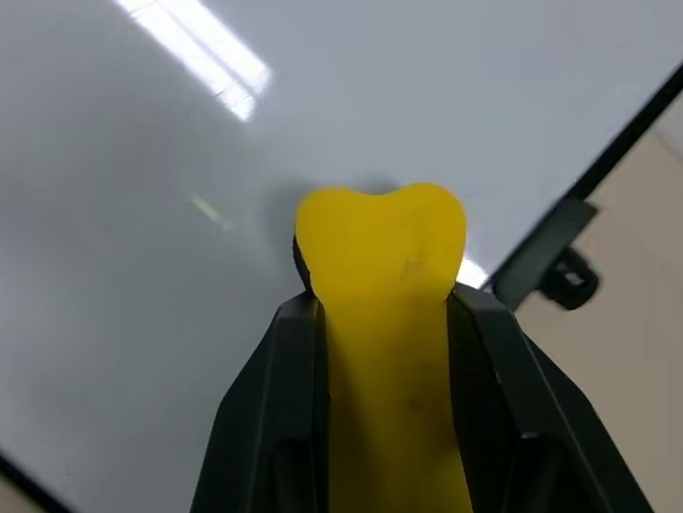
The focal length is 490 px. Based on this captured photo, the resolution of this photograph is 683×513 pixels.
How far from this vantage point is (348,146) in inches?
4.82

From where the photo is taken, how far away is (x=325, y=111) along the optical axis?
4.78 inches

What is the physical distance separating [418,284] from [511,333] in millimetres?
23

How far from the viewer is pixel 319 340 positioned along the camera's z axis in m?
0.08

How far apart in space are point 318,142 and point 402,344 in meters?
0.06

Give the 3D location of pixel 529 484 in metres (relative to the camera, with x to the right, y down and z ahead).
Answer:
(0.025, 0.031, 0.065)

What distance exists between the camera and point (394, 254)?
0.10 meters

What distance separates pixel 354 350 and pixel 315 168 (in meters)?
0.05

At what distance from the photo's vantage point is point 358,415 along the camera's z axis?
8.7 cm

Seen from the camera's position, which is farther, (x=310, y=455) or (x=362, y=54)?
(x=362, y=54)

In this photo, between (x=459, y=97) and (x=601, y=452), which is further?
(x=459, y=97)

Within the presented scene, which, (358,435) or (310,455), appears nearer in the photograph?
(310,455)

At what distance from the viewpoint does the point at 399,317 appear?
0.303ft

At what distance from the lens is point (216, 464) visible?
2.37 inches

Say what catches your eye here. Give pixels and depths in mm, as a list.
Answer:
- eraser [380, 335]: 91 mm

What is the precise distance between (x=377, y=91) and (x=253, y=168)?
0.121ft

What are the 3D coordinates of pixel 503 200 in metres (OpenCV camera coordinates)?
(0.042, -0.014, 0.125)

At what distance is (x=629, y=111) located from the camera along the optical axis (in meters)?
0.13
